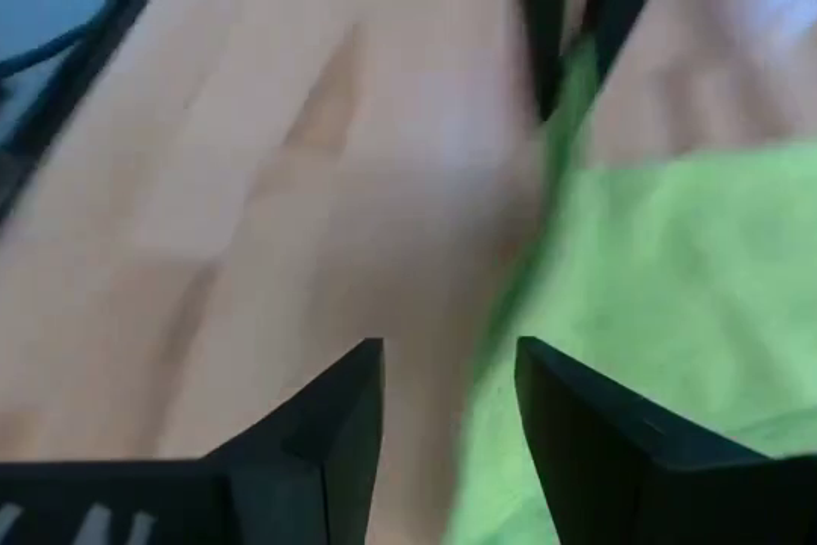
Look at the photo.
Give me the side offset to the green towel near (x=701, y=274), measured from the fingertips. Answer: 13.6 centimeters to the right
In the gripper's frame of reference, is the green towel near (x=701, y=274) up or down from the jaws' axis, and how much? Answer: 2.9 centimeters down
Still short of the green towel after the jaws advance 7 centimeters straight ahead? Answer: yep
